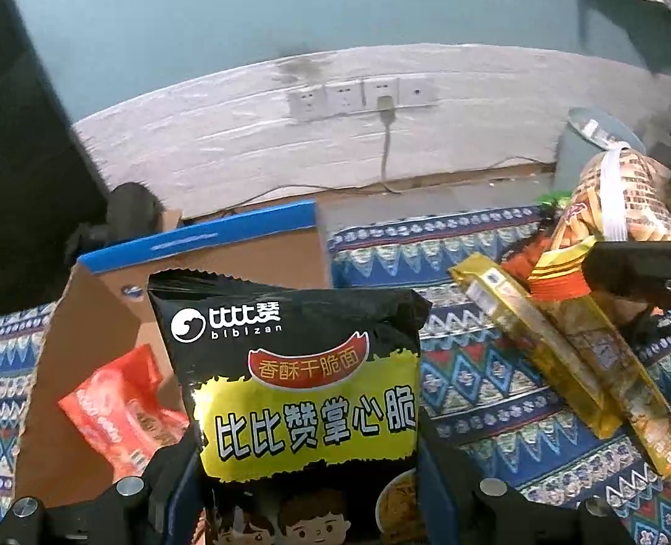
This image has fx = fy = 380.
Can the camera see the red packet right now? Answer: Yes.
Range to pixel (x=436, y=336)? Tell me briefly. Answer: It's 12.7 inches away.
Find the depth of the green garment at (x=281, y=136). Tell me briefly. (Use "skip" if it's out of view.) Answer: skip
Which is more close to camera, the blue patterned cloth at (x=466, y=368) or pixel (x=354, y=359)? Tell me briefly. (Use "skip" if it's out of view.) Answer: Pixel (x=354, y=359) is closer to the camera.
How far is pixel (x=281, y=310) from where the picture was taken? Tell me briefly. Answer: The camera is 4.1 inches from pixel (x=281, y=310).
